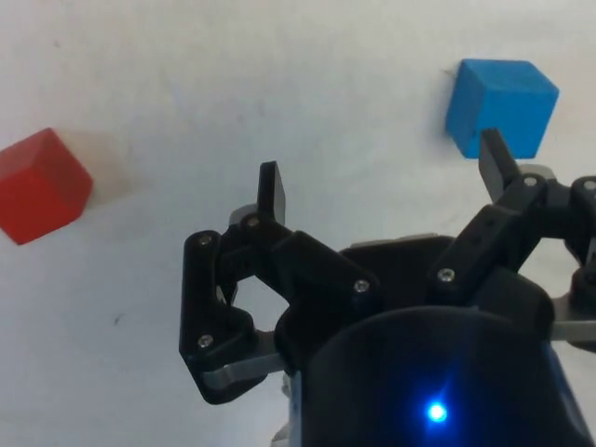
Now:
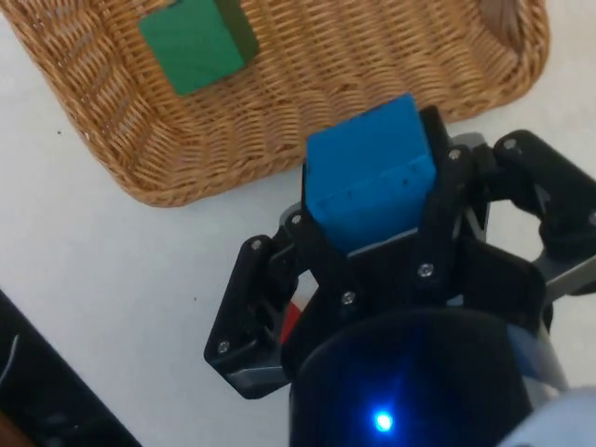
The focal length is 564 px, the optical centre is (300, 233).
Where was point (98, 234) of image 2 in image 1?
out of view
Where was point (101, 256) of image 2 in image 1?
out of view
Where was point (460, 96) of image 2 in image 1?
out of view
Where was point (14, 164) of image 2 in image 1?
out of view
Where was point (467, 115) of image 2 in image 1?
out of view
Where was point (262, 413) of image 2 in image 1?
[16, 288]
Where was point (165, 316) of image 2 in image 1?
out of view
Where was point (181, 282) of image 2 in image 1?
out of view
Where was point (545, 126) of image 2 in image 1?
out of view
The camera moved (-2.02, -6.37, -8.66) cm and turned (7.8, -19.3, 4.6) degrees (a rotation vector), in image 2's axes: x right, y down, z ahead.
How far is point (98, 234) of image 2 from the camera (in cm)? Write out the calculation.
In image 1: out of view, so can't triangulate
Estimated depth ≈ 50.5 cm
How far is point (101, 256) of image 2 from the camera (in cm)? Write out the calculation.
In image 1: out of view, so can't triangulate
Estimated depth ≈ 51.8 cm
